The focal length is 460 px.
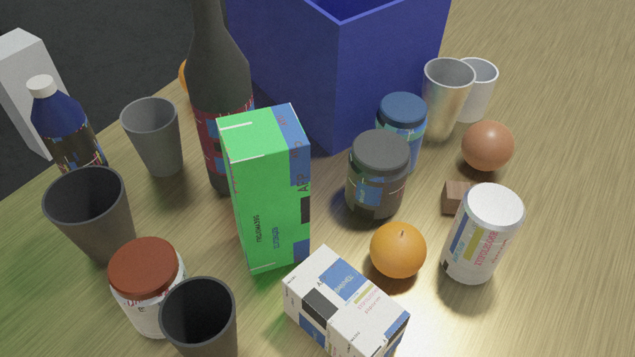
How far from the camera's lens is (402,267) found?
52.8 cm

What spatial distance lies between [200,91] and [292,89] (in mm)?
219

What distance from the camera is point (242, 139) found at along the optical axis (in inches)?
17.11

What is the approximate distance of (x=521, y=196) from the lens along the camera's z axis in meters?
0.66

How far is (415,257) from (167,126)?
0.35 metres

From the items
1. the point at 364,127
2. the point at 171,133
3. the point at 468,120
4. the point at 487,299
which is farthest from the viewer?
the point at 468,120

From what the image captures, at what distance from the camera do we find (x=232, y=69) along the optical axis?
51.1 centimetres

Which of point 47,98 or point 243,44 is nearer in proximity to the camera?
point 47,98

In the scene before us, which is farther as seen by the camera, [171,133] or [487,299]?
[171,133]

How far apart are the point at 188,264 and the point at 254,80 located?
37.3cm

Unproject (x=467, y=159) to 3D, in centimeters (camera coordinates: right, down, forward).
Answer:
(21.7, -2.7, 66.8)

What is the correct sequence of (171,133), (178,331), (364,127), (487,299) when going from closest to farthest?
(178,331), (487,299), (171,133), (364,127)

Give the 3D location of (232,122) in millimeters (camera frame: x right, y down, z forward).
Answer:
(-82, -54, 450)

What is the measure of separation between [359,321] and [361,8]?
55.4cm

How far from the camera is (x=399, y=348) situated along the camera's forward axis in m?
0.51

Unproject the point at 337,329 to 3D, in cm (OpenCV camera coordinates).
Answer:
(2.0, 14.7, 44.8)

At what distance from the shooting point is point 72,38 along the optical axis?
8.366 ft

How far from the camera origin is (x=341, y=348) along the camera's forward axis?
46.7 centimetres

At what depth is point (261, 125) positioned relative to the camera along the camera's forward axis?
449mm

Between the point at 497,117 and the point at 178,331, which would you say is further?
the point at 497,117

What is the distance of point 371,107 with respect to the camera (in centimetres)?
68.4

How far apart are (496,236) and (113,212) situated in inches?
16.31

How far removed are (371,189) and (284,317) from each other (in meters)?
0.18
